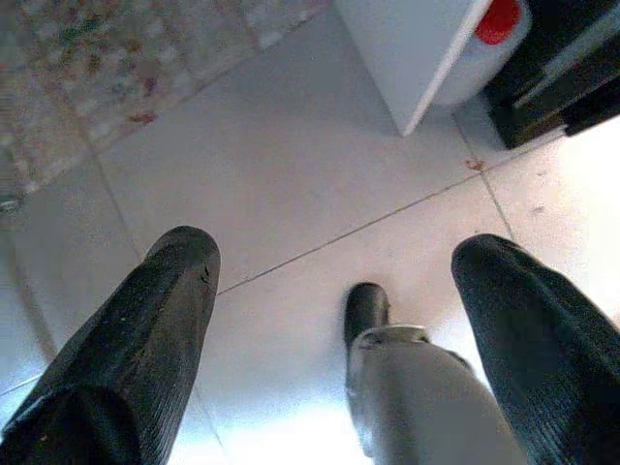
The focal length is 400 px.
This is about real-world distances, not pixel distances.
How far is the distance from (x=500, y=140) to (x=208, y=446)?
70.1 centimetres

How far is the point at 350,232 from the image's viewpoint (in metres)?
0.650

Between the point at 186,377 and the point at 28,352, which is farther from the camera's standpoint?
the point at 28,352

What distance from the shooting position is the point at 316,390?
25.65 inches

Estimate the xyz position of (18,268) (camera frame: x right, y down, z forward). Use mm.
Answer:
(-553, 70, 737)

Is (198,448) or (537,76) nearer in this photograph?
(537,76)

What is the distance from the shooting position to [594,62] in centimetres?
39.4

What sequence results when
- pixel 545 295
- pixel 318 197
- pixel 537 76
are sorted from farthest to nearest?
pixel 318 197
pixel 537 76
pixel 545 295

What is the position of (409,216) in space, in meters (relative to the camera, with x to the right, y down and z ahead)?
(0.154, -0.024, 0.638)

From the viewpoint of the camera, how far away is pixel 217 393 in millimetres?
674

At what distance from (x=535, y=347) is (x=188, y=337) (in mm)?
65

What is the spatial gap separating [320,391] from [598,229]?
1.663ft

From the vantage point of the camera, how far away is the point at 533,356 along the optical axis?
0.070 metres

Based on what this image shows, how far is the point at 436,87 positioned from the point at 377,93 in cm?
21.1

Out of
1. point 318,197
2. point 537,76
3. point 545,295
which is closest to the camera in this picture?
point 545,295

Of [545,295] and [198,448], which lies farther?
[198,448]

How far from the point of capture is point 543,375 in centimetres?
6.7

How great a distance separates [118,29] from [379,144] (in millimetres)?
531

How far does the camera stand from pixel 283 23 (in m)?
0.682

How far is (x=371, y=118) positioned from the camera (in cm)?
65.0

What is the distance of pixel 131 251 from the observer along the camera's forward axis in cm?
70.6

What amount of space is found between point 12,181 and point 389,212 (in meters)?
0.711

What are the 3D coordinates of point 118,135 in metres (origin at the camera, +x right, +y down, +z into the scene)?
(-0.358, -0.177, 0.722)
